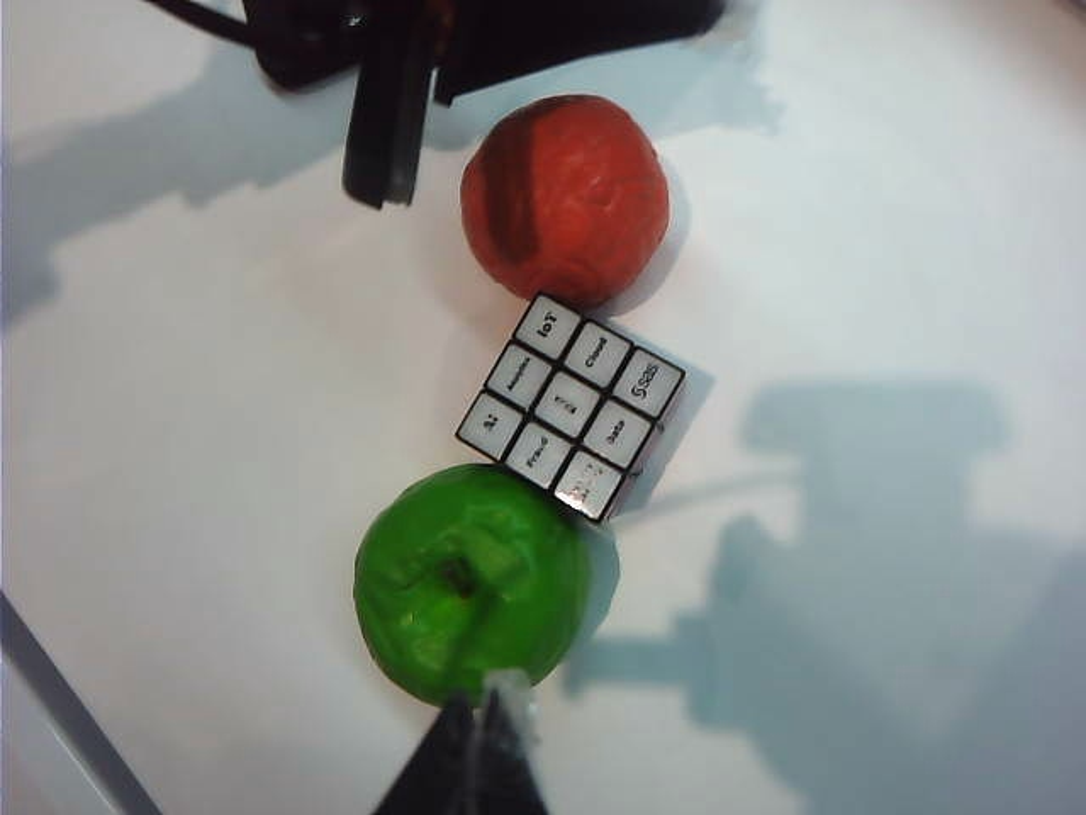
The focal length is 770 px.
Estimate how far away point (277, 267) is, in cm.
33.5
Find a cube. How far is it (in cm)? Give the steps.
Pixel: (572, 406)
Edges: (497, 362), (650, 451)
Span in the image = √((650 - 497)² + (451 - 362)²) = 177 px
Real span ≈ 5.8 cm
Distance = focal length · real span / span in the image = 770 · 5.8 / 177 = 25.2 cm
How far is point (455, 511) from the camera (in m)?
0.252
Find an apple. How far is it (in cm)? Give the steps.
Pixel: (472, 583)
Edges: (384, 673), (555, 503)
Span in the image = √((555 - 384)² + (673 - 503)²) = 241 px
Real span ≈ 7.7 cm
Distance = focal length · real span / span in the image = 770 · 7.7 / 241 = 24.6 cm
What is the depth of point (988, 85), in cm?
29.5
